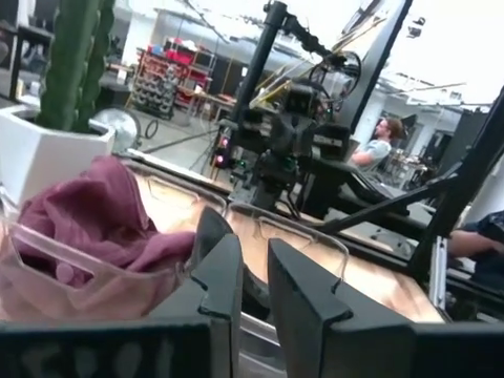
1. Distance of the white planter at column 29, row 142 from the gripper fingertips? Reply in plain English.
I'd put it at 0.417 m.
